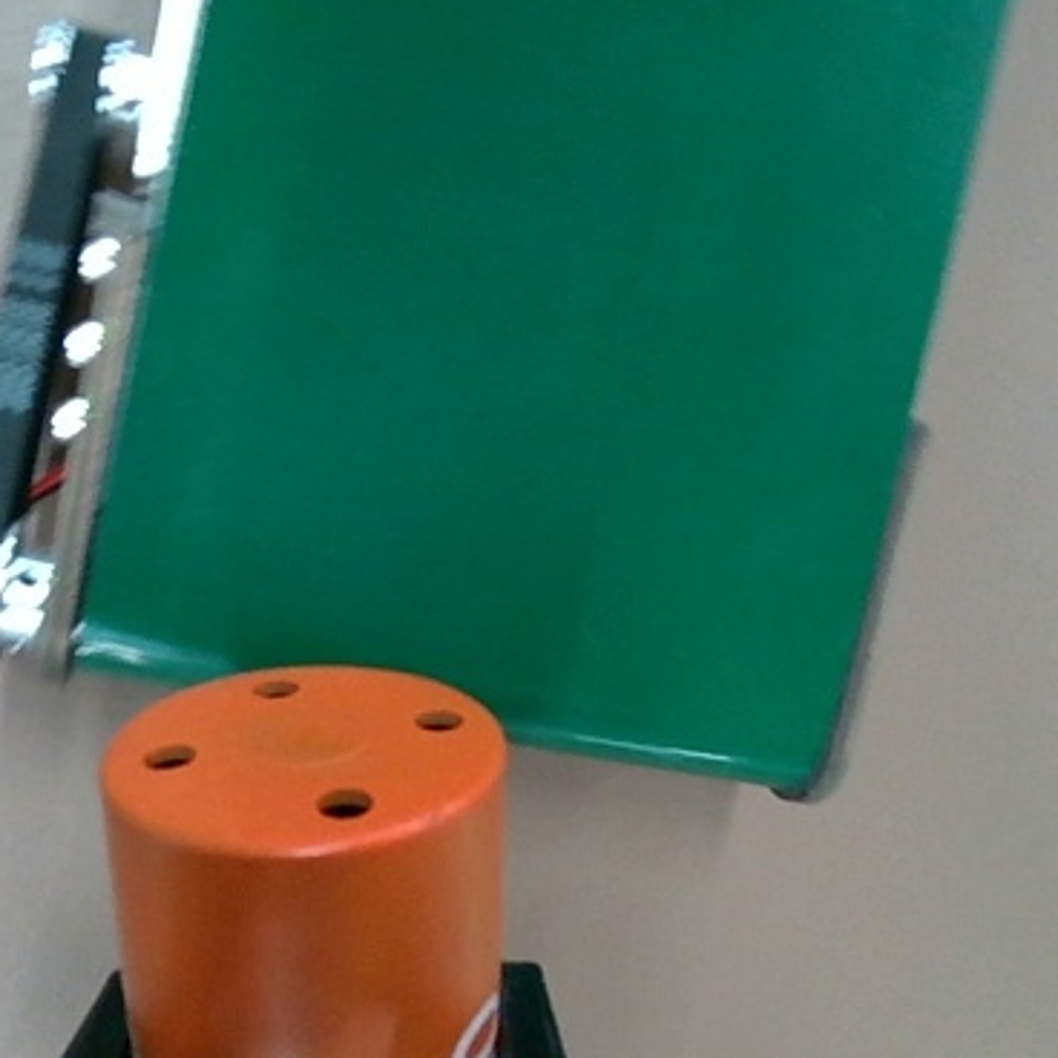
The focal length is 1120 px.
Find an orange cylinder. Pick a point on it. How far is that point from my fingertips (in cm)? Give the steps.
Where the fingertips would meet: pixel (327, 1026), depth ≈ 16.4 cm
Orange cylinder: pixel (303, 815), depth ≈ 11.1 cm
Forward = object depth − fingertip depth = 11.1 − 16.4 = -5.3 cm
Right of the fingertips ≈ 0.1 cm
Down from the fingertips ≈ -4.1 cm
Straight-line distance = √(forward² + right² + down²) = √((-5.3)² + 0.1² + (-4.1)²) = 6.7 cm
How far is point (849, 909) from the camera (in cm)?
31.0
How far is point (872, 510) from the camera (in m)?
0.22
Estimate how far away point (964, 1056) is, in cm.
32.3
